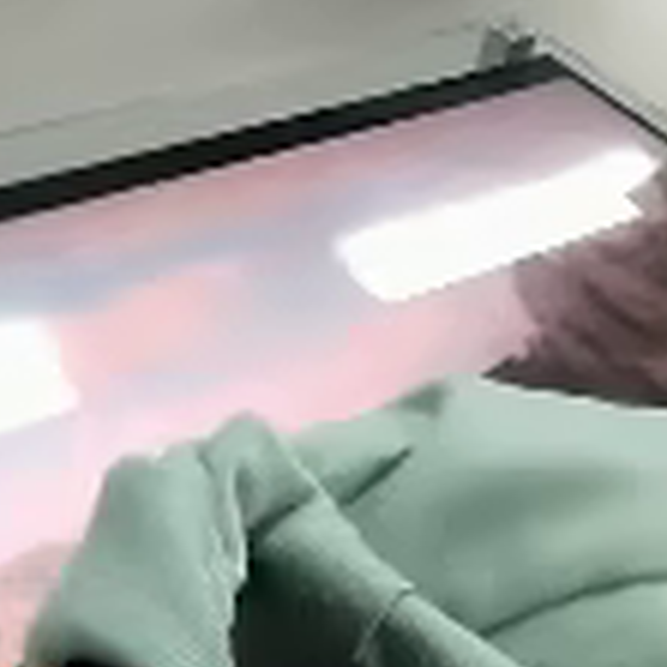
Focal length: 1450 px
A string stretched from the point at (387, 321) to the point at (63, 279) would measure 0.25 m.
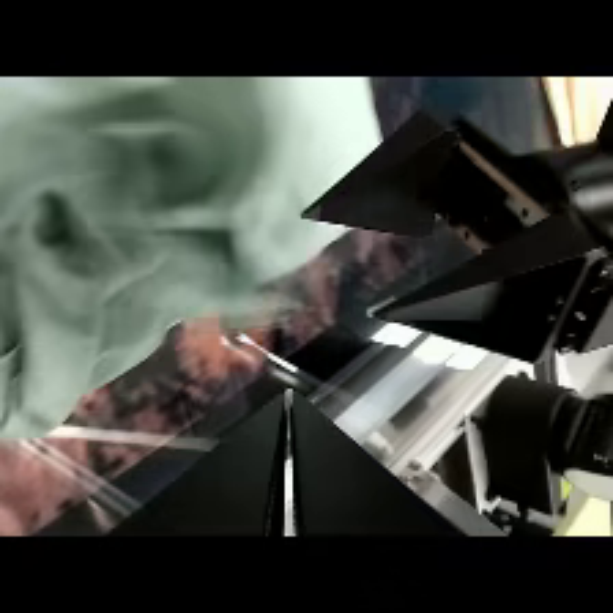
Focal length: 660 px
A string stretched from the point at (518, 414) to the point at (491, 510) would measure 0.14 m.
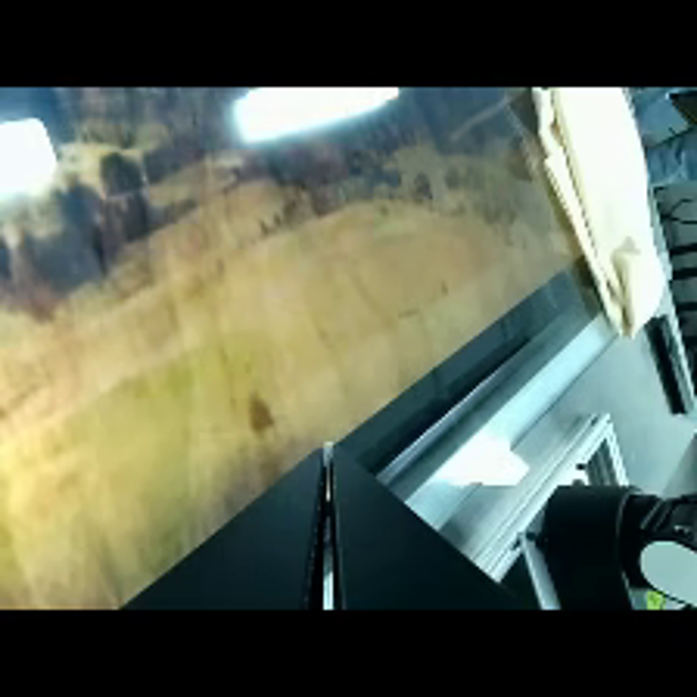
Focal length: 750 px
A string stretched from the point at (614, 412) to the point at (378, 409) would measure 0.45 m.
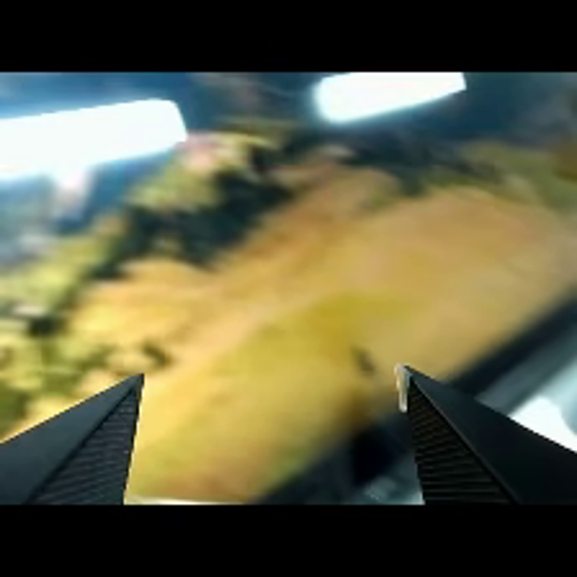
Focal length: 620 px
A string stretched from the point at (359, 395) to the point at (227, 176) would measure 0.21 m.
